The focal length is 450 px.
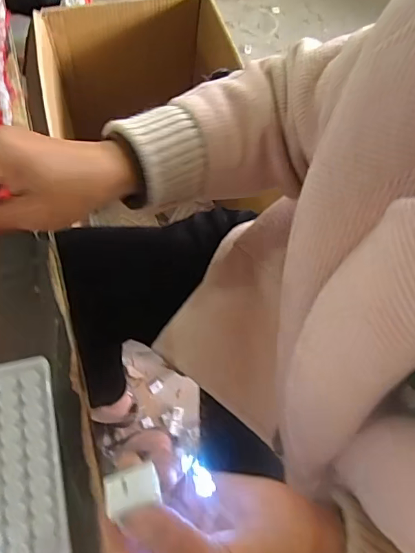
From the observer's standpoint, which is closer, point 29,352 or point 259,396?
point 29,352

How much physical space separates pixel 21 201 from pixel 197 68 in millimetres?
781

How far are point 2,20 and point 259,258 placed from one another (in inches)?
14.37

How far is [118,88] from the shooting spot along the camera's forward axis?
91.5 cm

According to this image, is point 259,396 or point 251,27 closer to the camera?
point 259,396

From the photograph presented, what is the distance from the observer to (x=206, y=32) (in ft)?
2.858

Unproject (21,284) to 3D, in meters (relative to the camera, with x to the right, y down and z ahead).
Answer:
(-0.151, 0.006, 0.360)

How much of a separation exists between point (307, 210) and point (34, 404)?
0.228m

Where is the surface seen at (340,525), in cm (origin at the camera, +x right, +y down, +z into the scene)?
(7.4, 13.9, 26.7)

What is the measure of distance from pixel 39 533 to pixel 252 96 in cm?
34.1

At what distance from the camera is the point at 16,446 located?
12.17 inches

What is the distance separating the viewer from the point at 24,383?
321 millimetres

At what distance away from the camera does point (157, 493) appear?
230mm

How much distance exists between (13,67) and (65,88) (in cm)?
47.8

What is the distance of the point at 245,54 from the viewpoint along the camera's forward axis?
1.411 m

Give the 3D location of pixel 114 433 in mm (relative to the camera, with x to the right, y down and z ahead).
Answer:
(-177, 295, 866)

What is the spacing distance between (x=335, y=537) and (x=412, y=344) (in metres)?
0.125

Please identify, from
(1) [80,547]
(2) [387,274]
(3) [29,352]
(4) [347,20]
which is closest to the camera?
(2) [387,274]

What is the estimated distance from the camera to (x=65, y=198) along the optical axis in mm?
288

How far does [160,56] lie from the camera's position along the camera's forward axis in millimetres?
884

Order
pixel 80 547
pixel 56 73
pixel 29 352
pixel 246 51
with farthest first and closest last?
pixel 246 51 → pixel 56 73 → pixel 29 352 → pixel 80 547

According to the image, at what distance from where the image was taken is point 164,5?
0.786 metres

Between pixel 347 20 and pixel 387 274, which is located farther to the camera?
pixel 347 20
